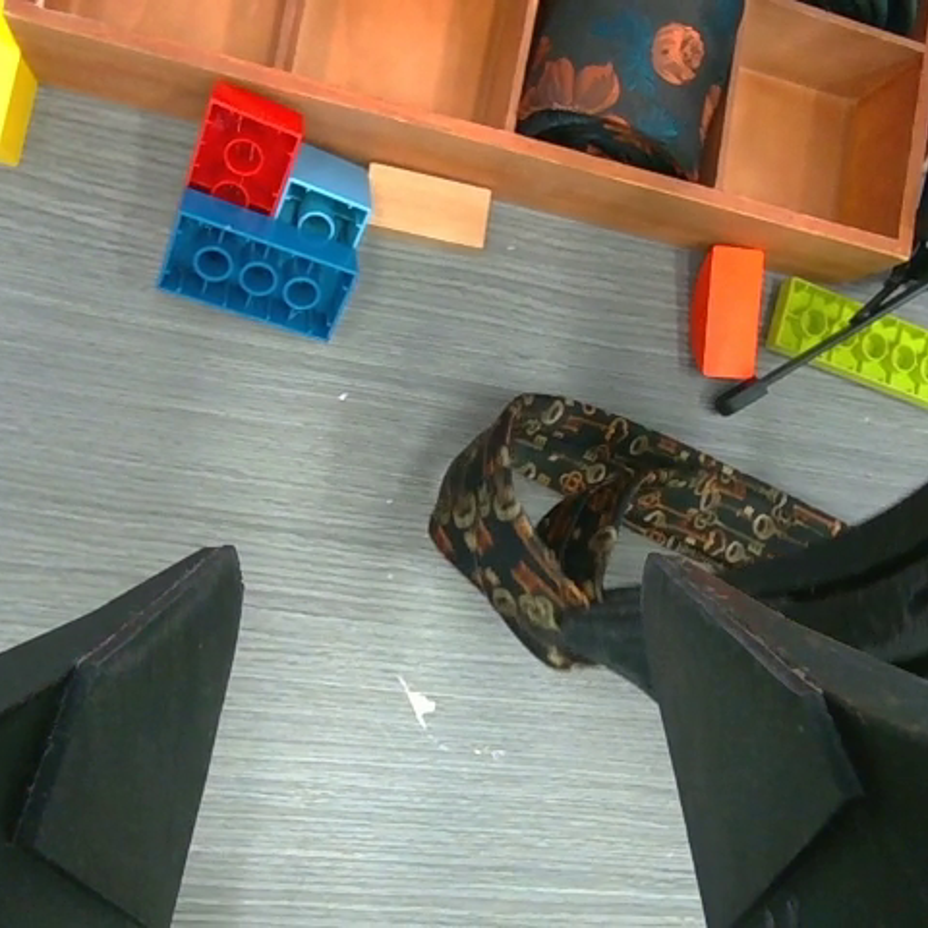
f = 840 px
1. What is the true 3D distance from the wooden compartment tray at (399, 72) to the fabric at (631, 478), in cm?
19.1 cm
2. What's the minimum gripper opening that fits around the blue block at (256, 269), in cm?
3.6 cm
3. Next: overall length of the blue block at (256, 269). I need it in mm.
64 mm
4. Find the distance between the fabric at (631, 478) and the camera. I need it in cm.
34.1 cm
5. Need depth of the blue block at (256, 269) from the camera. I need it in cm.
29.9 cm
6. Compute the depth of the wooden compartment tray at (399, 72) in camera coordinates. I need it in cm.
34.0 cm
